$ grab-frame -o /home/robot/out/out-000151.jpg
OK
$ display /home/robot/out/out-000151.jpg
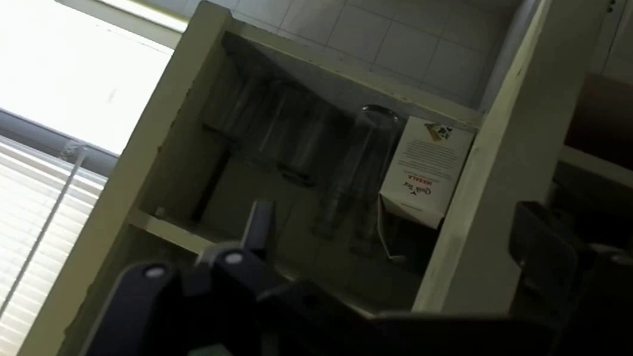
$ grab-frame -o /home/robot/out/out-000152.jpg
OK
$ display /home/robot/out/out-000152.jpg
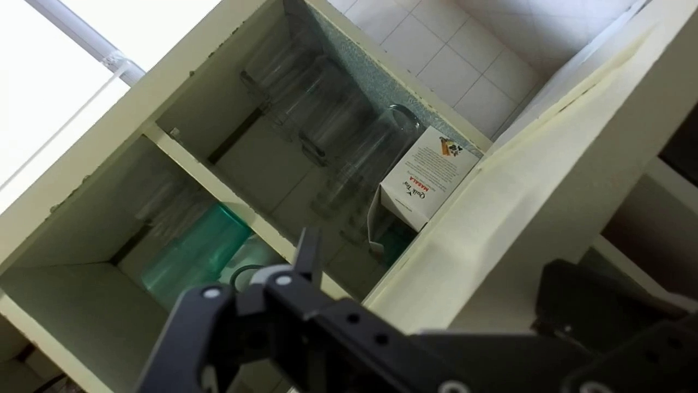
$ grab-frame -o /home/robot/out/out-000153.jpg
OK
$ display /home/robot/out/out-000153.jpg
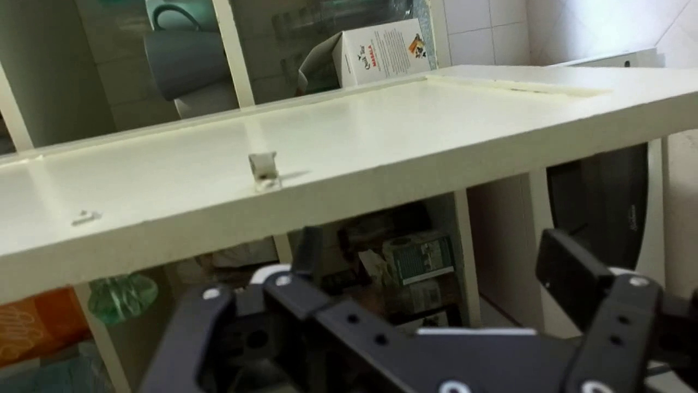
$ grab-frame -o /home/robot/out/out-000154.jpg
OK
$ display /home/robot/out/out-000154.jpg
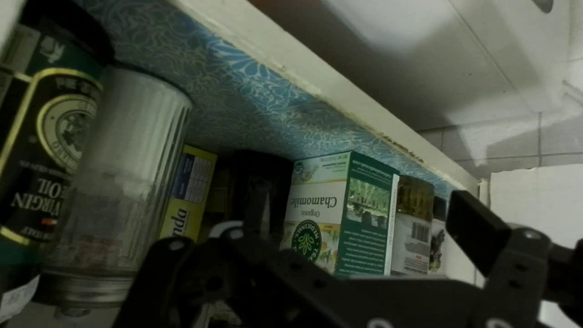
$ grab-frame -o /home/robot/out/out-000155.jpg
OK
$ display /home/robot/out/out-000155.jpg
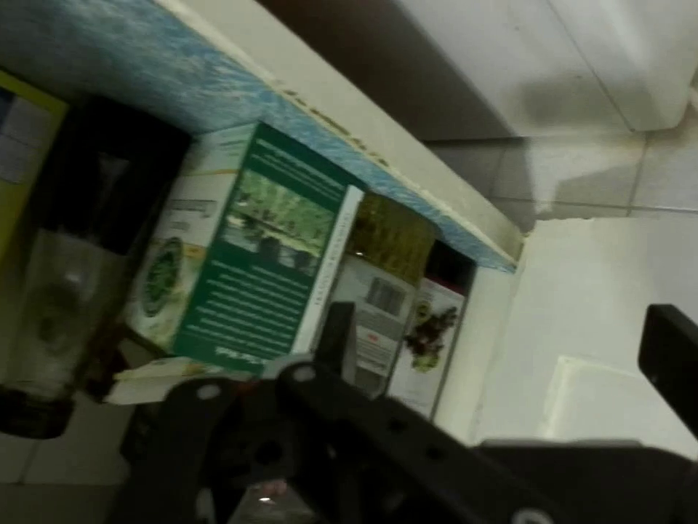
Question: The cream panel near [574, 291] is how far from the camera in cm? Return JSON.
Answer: {"result_cm": 28.1}

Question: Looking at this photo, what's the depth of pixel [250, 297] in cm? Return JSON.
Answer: {"result_cm": 25.6}

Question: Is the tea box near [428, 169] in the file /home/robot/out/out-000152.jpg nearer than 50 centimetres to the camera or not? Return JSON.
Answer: {"result": false}

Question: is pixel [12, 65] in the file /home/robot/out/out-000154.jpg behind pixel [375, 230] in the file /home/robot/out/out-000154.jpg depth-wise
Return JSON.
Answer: {"result": false}

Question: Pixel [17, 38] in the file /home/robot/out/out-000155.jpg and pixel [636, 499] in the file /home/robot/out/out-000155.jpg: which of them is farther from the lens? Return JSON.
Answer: {"result": "pixel [17, 38] in the file /home/robot/out/out-000155.jpg"}

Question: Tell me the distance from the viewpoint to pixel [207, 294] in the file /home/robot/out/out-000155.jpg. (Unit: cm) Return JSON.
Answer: {"result_cm": 24.5}

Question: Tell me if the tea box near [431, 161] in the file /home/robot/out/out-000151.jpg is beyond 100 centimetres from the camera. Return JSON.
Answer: {"result": false}

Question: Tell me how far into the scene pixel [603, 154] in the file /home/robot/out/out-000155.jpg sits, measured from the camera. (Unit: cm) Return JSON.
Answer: {"result_cm": 35.9}

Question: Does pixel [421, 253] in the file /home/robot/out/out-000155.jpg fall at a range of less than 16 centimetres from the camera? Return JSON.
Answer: {"result": false}

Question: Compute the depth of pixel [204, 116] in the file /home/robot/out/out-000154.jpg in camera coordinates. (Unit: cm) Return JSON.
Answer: {"result_cm": 26.9}

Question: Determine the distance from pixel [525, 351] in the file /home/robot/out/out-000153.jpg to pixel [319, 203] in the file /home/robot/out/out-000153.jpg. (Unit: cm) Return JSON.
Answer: {"result_cm": 11.1}

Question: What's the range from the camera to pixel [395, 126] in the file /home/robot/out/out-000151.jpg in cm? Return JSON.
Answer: {"result_cm": 66.8}

